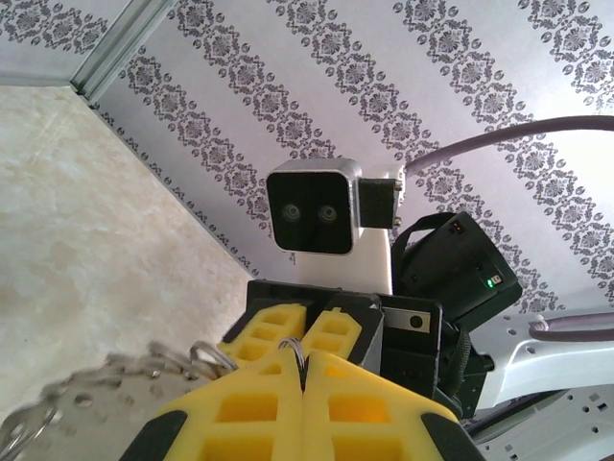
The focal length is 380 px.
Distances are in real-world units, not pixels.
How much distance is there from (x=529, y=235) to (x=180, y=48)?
0.677 metres

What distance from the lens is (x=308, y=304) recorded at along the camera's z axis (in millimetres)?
174

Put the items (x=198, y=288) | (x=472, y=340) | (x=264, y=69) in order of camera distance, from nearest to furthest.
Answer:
(x=472, y=340) < (x=198, y=288) < (x=264, y=69)

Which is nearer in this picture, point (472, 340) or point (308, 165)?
point (308, 165)

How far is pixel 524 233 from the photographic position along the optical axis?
0.657m

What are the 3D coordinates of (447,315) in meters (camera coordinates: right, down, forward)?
(0.096, 0.053, 0.245)

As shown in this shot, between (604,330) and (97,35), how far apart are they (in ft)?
2.430

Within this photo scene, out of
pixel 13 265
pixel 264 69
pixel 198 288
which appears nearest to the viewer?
pixel 13 265

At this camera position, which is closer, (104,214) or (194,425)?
(194,425)

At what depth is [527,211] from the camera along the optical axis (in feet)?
2.109

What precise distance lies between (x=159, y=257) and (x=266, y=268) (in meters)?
0.274

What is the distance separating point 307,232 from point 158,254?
363mm

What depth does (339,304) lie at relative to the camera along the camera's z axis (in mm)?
168

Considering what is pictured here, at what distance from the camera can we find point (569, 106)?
58.0cm

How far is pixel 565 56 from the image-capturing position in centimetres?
55.9

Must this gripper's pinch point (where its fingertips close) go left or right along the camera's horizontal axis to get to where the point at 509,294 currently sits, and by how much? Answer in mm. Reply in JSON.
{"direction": "right", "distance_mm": 133}

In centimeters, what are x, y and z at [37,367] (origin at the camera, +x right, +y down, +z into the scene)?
(-20.5, 10.4, 29.1)

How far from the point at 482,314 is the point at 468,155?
44.5 cm

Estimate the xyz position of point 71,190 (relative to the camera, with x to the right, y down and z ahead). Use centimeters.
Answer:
(-26.9, -5.0, 44.0)

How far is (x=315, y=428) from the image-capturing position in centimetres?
6.0

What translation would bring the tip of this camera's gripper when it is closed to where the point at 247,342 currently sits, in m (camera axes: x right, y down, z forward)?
(-0.021, 0.008, 0.051)

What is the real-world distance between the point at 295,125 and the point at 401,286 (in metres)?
0.456

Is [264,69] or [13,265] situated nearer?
[13,265]

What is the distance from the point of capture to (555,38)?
1.815ft

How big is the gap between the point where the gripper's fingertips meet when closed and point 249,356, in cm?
5.4

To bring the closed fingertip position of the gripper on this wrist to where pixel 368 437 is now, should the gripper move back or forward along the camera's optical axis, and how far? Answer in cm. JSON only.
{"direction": "back", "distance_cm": 3.5}

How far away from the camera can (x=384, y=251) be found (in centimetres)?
18.7
